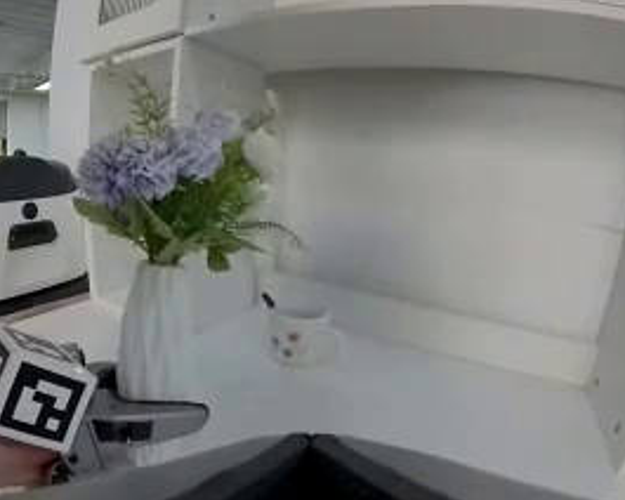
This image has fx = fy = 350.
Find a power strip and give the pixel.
Not visible.

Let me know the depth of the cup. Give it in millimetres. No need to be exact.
524

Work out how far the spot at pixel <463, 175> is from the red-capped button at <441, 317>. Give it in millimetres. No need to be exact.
Red-capped button not visible.

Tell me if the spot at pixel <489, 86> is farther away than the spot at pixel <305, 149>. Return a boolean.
False

